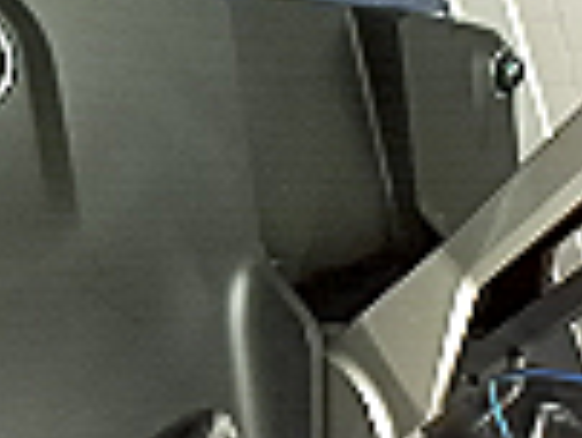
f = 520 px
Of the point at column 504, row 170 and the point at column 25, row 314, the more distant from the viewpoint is the point at column 504, row 170.
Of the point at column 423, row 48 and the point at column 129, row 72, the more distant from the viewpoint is the point at column 423, row 48.
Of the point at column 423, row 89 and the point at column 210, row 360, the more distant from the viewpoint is the point at column 423, row 89.
